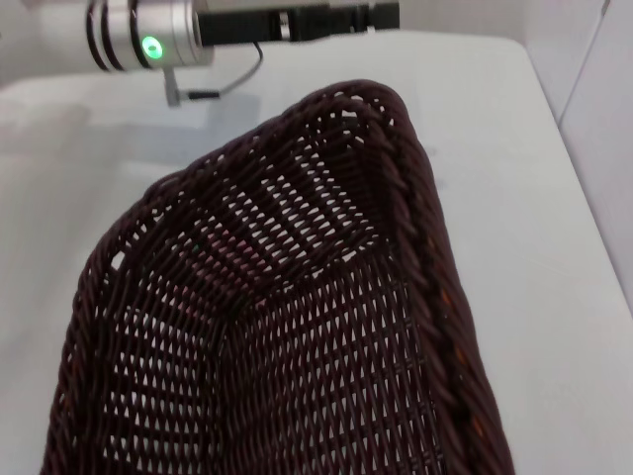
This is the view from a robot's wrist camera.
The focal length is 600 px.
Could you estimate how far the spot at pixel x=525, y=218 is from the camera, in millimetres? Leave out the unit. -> 510
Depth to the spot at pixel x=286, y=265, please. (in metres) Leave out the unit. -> 0.401
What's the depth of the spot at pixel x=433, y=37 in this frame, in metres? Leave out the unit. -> 0.714
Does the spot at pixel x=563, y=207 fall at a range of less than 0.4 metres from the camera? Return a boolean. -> false
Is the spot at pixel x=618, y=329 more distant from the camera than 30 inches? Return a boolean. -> false
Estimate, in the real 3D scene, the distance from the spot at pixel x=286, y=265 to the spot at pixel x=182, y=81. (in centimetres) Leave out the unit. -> 30.1
